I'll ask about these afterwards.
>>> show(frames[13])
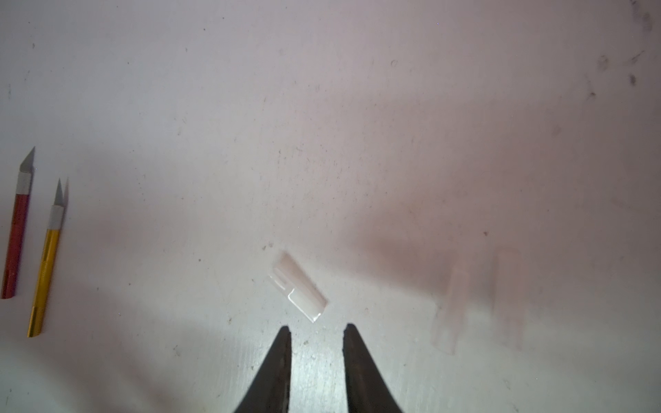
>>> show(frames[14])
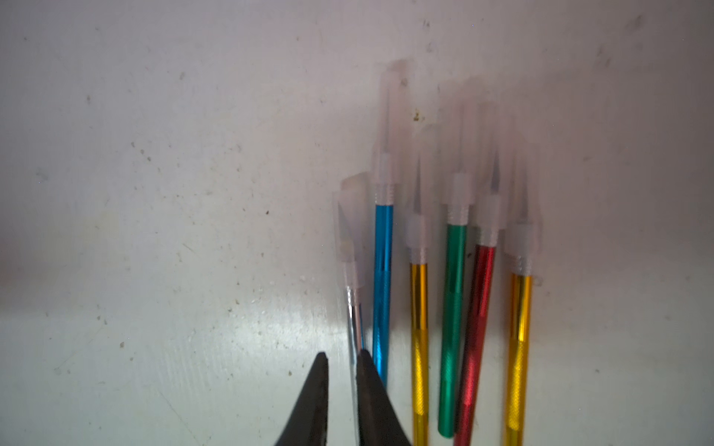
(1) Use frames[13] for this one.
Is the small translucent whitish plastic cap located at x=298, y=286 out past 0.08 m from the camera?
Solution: Yes.
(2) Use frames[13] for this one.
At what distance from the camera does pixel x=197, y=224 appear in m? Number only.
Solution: 0.177
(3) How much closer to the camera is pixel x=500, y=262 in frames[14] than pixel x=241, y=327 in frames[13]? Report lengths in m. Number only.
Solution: 0.056
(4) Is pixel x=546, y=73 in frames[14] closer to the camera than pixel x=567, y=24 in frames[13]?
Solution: Yes.
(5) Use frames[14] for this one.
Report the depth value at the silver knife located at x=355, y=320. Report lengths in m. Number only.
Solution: 0.124
